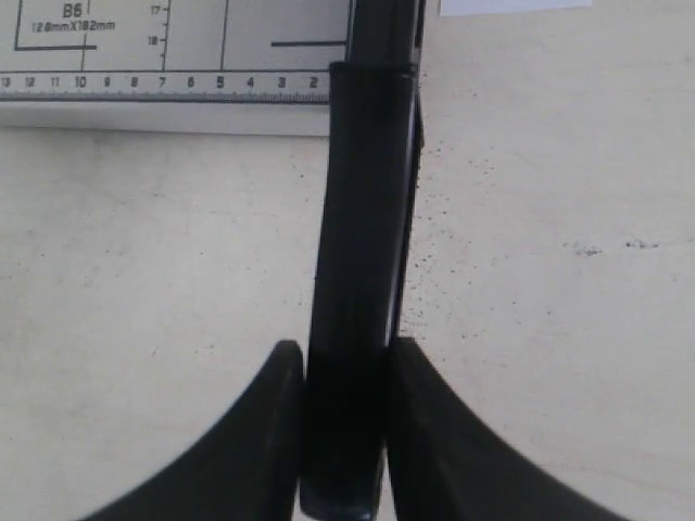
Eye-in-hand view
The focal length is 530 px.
What's the depth of the spot at pixel (411, 122) in this frame? (in meters)
Roughly 0.108 meters.

Which object, the ruled board at (164, 65) or the spot at pixel (125, 350), has more distance to the camera?
My answer is the spot at pixel (125, 350).

Looking at this photo, what's the depth of the spot at pixel (310, 41)? (in meters)
Roughly 0.158 meters.

Which is more close to camera, the spot at pixel (139, 248) or the handle at (358, 217)?
the handle at (358, 217)

What is the direct line distance between the ruled board at (164, 65) and the handle at (358, 217)? (in meters)
Just about 0.100 meters.

